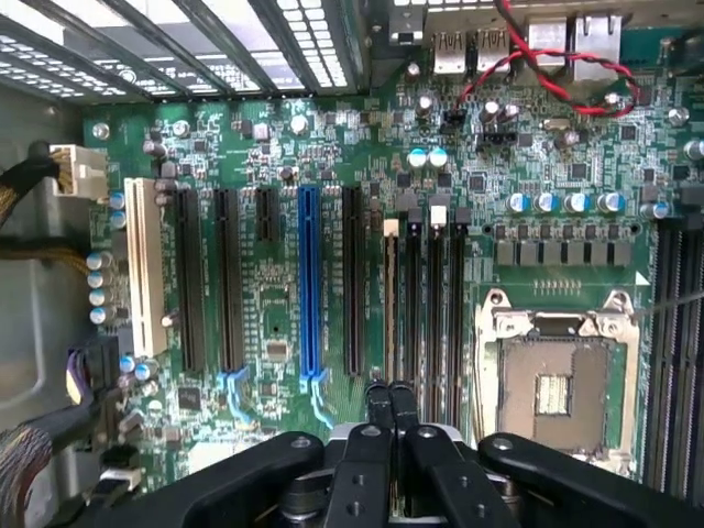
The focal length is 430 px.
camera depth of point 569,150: 19.6 centimetres
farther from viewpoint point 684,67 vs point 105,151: point 105,151
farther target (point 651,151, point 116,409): point 116,409
